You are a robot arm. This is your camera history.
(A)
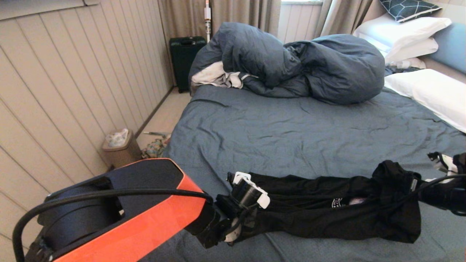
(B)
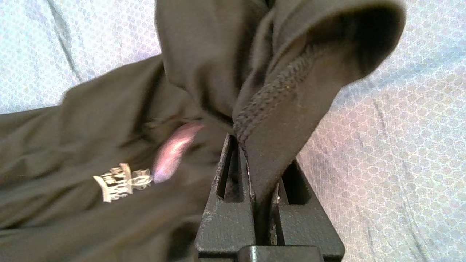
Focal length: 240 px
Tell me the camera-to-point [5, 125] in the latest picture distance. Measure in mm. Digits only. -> 250
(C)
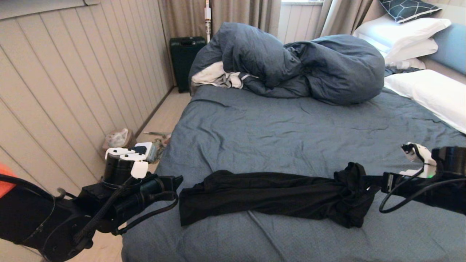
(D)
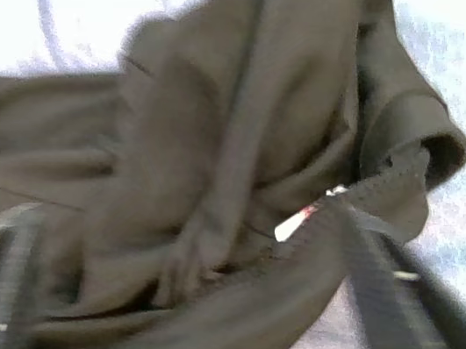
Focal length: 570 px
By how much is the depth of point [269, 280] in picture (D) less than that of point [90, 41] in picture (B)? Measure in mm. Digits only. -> 68
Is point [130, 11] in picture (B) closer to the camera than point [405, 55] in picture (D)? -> No
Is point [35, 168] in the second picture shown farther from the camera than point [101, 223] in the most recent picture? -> Yes
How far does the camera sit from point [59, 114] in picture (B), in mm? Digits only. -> 235
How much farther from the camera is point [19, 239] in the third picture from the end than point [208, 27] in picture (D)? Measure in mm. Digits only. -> 33
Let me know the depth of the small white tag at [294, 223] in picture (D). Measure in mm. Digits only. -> 203
